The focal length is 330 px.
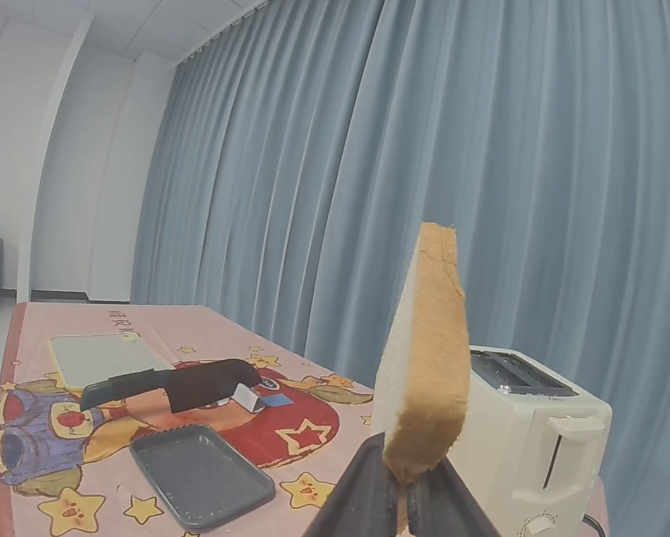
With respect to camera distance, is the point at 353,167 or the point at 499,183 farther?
the point at 353,167

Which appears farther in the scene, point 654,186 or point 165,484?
point 654,186

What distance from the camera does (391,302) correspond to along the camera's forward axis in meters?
1.24

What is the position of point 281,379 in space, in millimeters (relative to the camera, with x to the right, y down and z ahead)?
(-109, 214, 629)

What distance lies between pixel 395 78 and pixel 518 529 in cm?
154.8

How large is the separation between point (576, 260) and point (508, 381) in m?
0.73

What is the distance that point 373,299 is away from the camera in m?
1.26

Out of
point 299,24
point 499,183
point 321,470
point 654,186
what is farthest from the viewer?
point 299,24

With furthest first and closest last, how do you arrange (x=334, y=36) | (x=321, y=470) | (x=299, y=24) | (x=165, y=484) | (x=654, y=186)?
(x=299, y=24), (x=334, y=36), (x=654, y=186), (x=321, y=470), (x=165, y=484)

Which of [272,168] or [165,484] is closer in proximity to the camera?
[165,484]

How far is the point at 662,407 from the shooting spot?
0.56 meters

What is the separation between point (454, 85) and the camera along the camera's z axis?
1070 millimetres

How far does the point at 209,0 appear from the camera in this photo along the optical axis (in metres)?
2.30

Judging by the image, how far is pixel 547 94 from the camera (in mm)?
824

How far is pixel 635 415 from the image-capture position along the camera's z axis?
603mm

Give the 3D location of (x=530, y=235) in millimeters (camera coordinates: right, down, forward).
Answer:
(567, -100, 847)

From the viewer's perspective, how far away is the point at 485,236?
959 millimetres

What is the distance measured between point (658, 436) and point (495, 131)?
1.08 meters

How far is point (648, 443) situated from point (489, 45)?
143.0 cm

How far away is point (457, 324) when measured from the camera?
0.239ft

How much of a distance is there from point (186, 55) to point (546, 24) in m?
3.73

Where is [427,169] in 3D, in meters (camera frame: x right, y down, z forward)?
(0.316, -0.352, 1.102)

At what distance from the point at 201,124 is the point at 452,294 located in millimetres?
2984
